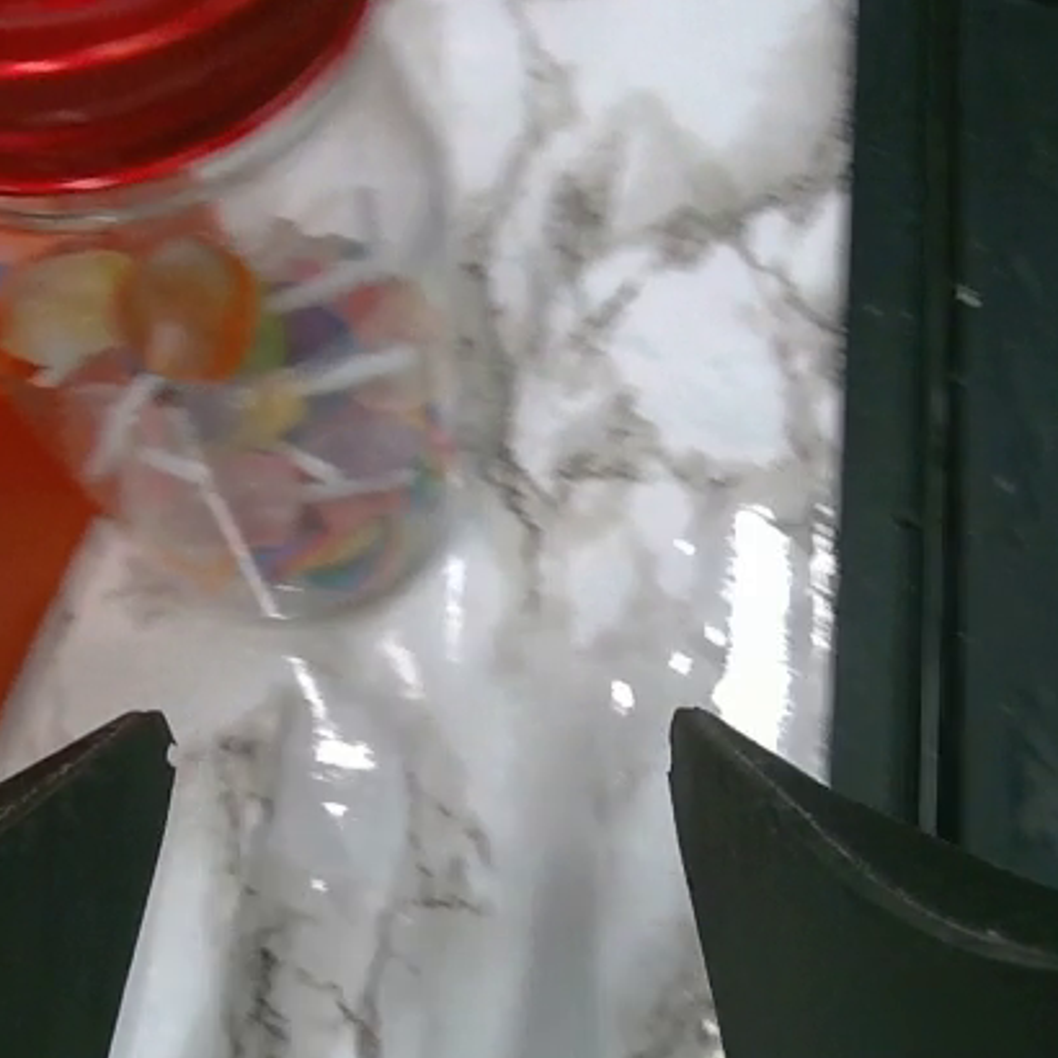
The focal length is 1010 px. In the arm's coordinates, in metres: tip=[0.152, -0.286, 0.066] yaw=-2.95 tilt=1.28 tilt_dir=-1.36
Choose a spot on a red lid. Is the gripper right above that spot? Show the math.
Red lid: at (14, 86)
Where the gripper would land: (437, 806)
Offset right in the image: about -0.028 m
Offset up in the image: about 0.038 m
Image right, in the arm's axes = (cos(yaw), sin(yaw)) = (cos(-2.95), sin(-2.95)) = (-0.982, -0.190)
Image up, in the arm's axes = (-sin(yaw), cos(yaw)) = (0.190, -0.982)
Move = offset right * image right + offset up * image up = -0.028 * (-0.982, -0.190) + 0.038 * (0.190, -0.982) = (0.035, -0.032) m
New position = tip + move = (0.152, -0.286) + (0.035, -0.032) = (0.187, -0.318) m
Distance to move = sqrt(0.035^2 + (-0.032)^2) = 0.047 m
Lined up (within 0.02 m)? 0.047 >= 0.02, so no
